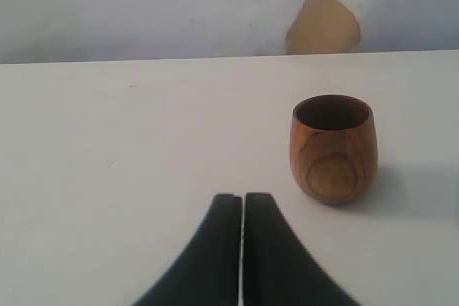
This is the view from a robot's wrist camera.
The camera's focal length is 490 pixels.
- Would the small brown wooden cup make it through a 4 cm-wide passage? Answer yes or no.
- no
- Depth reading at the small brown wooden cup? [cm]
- roughly 38.7 cm
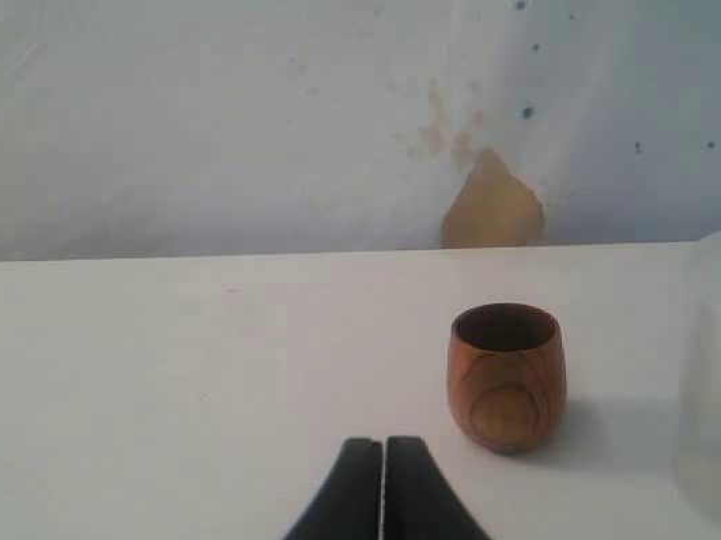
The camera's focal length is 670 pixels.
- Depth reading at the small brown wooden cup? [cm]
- roughly 39.2 cm
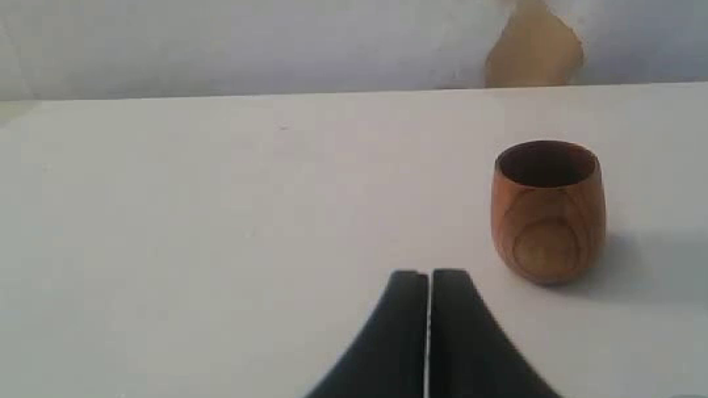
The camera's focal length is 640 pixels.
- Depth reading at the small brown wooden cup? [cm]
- roughly 39.4 cm
